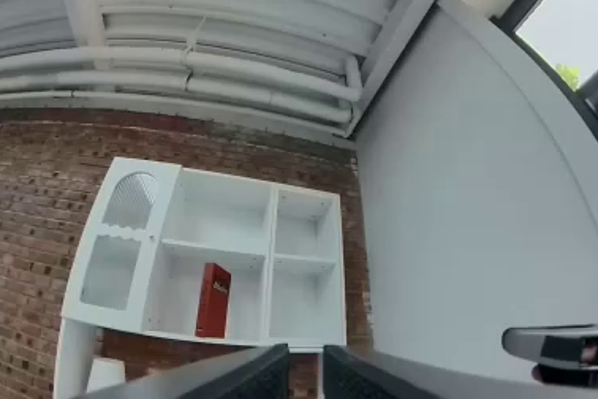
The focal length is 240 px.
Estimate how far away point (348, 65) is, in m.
1.386
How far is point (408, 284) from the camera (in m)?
1.006
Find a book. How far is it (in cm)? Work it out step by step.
Location: (214, 300)
Edges: (209, 337), (217, 264)
Span in pixels = sqrt((217 - 209)^2 + (337 - 264)^2) = 73 px
Physical span: about 25.3 cm
Depth = focal length * physical span / span in pixels = 240 * 25.3 / 73 = 83.2 cm
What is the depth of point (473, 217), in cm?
73.9
